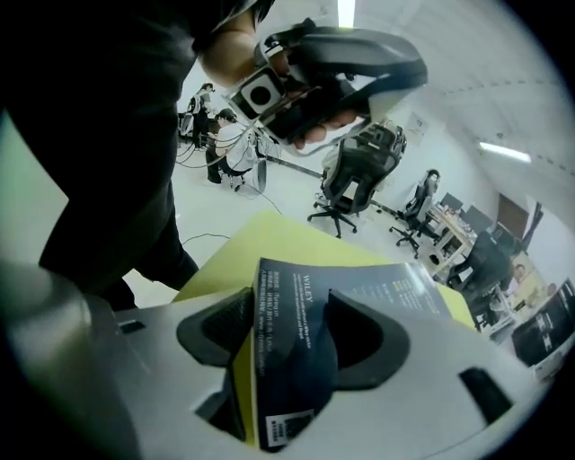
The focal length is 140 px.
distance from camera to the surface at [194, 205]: 1.44 m.
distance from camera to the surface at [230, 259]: 0.19 m.
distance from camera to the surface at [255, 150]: 1.50 m.
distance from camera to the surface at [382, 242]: 1.76 m.
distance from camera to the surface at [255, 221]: 0.25 m.
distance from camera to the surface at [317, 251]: 0.23 m.
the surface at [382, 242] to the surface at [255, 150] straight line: 2.13 m.
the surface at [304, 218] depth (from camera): 1.70 m.
